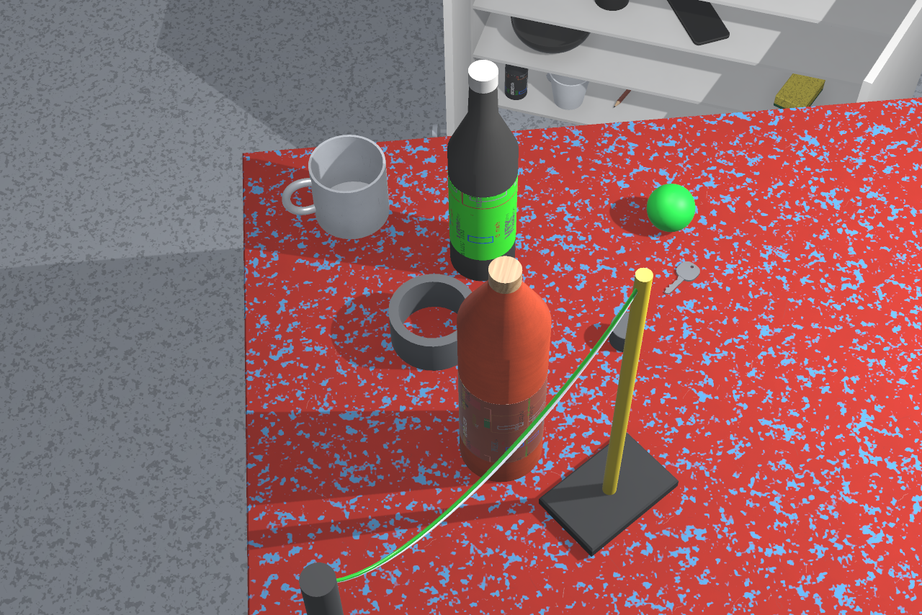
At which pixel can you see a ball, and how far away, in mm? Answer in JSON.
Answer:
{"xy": [670, 207], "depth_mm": 1592}

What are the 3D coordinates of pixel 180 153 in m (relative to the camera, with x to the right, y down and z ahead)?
(-0.597, -0.327, 2.938)

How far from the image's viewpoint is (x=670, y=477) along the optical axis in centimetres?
142.9

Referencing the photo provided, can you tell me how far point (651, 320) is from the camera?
1562 mm

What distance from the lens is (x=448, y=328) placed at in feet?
5.114

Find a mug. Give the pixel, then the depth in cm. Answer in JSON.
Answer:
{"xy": [345, 173], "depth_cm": 166.8}

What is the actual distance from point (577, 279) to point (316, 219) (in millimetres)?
321

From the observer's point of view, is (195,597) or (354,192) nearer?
(354,192)

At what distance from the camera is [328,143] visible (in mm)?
1614

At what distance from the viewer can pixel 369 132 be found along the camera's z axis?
296.9 centimetres

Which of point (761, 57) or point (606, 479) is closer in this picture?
point (606, 479)

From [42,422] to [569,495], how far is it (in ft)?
4.736

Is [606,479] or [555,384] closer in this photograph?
[606,479]

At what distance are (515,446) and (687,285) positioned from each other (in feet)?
1.621

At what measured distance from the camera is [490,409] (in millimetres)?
1329

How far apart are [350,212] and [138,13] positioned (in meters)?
1.804

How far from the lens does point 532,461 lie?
1439mm

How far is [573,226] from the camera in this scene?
1.642 m

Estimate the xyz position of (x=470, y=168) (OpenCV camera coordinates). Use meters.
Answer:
(0.010, -0.146, 1.443)
